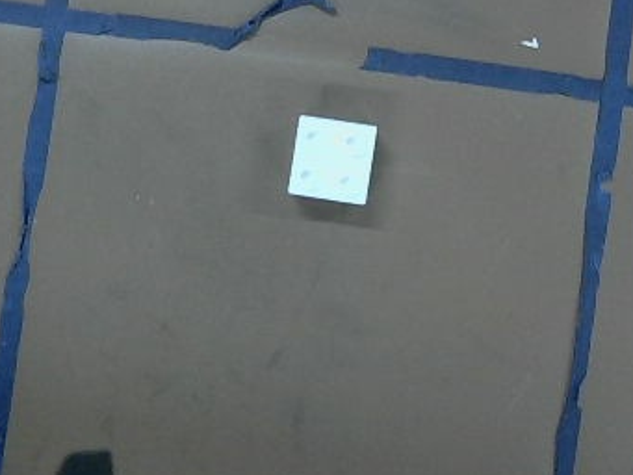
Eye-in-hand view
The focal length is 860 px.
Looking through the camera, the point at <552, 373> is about 14.5 inches away.
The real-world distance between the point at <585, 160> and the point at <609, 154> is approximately 0.4 inches.
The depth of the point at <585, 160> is 14.2 inches.
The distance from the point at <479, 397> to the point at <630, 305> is 2.9 inches.
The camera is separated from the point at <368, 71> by 14.2 inches.
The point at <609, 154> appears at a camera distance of 14.2 inches.
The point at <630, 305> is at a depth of 14.3 inches.
